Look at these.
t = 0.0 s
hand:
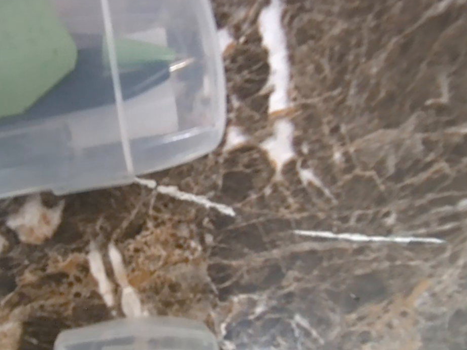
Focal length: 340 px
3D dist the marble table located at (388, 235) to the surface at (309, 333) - 3.2 centimeters
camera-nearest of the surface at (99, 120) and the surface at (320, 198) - The surface at (99, 120)
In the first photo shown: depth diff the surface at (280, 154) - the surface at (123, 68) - 2.6 centimeters
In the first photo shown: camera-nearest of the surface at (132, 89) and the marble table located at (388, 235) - The surface at (132, 89)
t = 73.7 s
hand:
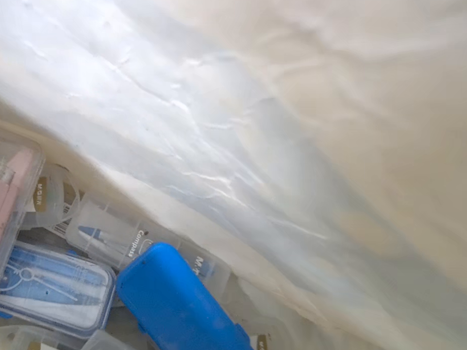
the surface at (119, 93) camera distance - 11.3 centimeters
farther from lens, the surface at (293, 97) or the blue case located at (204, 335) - The blue case located at (204, 335)
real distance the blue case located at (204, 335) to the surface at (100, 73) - 15.9 centimeters
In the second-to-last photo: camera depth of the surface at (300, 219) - 9.9 centimeters
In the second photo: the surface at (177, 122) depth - 11.3 centimeters
